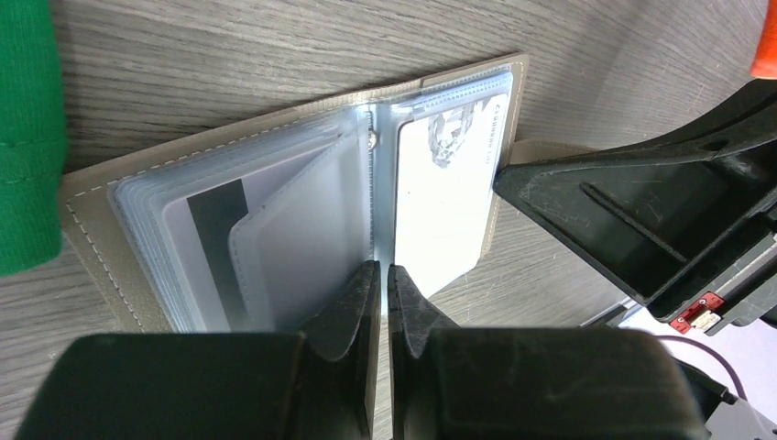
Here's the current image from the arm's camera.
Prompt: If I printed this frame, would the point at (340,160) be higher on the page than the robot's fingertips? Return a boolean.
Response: true

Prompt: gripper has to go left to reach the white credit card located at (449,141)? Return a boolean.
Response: false

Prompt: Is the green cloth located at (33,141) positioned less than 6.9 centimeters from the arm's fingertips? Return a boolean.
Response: false

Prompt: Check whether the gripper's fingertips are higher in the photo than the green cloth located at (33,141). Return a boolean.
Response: false

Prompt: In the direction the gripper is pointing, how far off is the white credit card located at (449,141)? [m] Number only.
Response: 0.030

